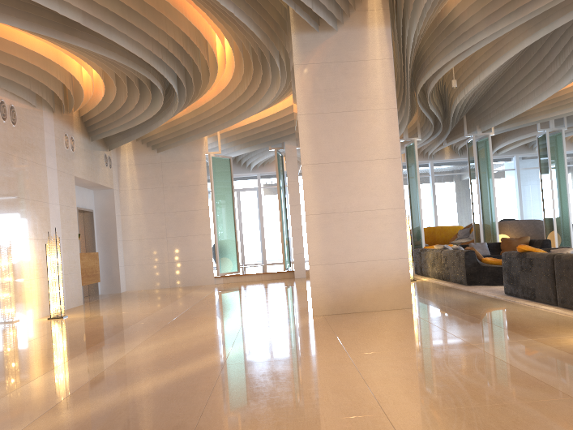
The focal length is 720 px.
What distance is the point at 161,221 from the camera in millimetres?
18739

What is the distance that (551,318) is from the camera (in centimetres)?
690

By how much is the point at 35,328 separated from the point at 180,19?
472 centimetres

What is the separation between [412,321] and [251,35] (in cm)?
420

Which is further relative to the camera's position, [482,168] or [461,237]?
[461,237]

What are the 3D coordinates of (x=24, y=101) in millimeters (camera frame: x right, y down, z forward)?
(-4323, -1867, 12058)

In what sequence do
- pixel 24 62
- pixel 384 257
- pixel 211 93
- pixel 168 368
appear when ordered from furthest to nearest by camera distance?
pixel 211 93 > pixel 24 62 > pixel 384 257 > pixel 168 368

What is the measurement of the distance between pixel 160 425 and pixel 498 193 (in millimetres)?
24068

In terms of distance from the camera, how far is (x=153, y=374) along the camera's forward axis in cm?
552

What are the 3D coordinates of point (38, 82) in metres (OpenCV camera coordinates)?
(-4.10, -2.19, 12.06)

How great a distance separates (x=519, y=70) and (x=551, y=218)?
6.14 meters

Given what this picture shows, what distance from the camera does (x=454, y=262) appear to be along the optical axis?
12.1 metres

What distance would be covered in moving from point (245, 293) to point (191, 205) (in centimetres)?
519

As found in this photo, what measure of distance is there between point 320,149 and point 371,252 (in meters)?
1.43

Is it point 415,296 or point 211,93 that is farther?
point 211,93

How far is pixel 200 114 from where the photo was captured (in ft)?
52.0

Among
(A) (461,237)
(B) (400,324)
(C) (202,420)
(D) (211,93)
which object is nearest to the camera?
(C) (202,420)

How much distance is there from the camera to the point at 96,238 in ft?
59.4

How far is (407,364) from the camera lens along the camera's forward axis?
5.06 meters

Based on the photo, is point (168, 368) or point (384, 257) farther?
point (384, 257)

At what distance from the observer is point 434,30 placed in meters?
10.8

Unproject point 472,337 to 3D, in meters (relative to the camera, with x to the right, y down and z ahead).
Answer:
(1.59, 1.05, 6.11)

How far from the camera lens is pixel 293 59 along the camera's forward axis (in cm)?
897
